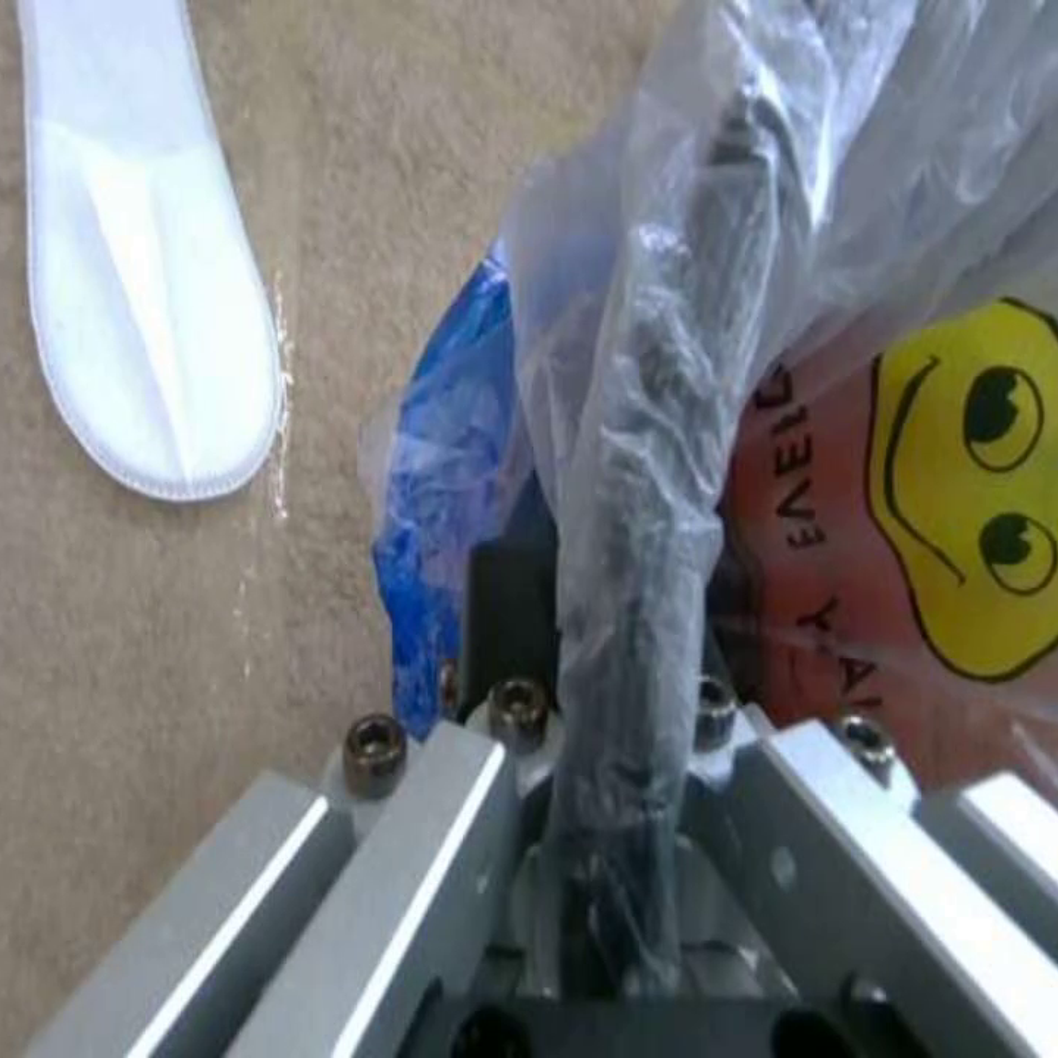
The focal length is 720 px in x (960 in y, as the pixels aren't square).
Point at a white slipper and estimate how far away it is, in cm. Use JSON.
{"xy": [152, 321], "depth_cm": 34.3}
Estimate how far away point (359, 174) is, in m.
0.46
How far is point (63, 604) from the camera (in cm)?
29.4
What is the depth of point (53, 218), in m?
0.33
